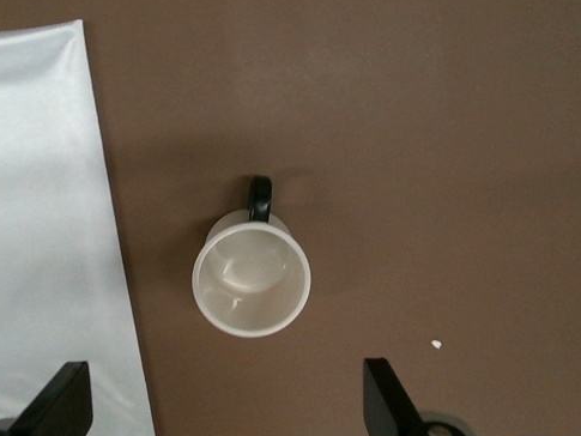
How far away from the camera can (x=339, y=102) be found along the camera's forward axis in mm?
433

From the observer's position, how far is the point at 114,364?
0.464 metres

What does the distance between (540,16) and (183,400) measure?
1.680 ft

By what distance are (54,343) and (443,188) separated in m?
0.415

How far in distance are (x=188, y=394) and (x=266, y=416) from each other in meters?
0.085

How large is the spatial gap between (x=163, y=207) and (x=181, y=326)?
12.3cm

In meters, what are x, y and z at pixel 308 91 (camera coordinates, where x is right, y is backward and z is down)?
(0.016, -0.429, -0.118)

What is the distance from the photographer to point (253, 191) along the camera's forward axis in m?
0.410

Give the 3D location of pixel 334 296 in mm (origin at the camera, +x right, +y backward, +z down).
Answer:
(44, -475, 79)

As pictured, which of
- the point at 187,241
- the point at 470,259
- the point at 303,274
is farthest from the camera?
the point at 470,259

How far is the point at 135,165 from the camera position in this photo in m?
0.427

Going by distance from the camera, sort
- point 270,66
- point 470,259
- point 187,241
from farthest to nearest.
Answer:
point 470,259, point 187,241, point 270,66

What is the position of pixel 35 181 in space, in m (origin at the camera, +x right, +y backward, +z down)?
(-0.240, -0.418, -0.034)

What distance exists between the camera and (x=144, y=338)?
464mm

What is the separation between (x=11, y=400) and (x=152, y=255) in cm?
21.4

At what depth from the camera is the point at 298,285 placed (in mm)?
403

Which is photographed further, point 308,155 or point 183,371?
point 183,371

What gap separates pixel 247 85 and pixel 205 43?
0.174 ft

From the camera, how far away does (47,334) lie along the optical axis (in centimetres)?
45.1

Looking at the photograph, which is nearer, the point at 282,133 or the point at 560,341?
the point at 282,133

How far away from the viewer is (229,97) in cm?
42.2

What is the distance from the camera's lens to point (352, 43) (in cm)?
42.3
